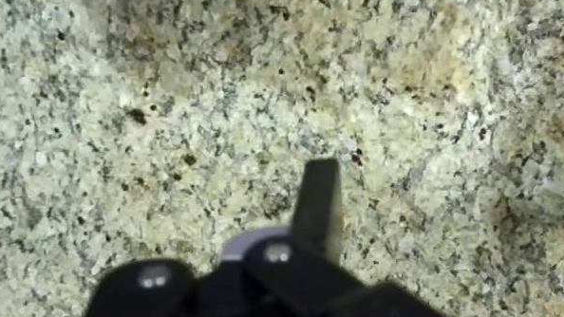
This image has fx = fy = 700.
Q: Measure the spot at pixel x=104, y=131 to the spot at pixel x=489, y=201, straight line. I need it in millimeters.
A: Approx. 244 mm
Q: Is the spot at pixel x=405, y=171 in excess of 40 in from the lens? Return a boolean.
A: False
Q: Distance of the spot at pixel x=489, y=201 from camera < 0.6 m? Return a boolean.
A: True
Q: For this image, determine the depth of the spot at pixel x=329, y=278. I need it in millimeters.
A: Approx. 110 mm
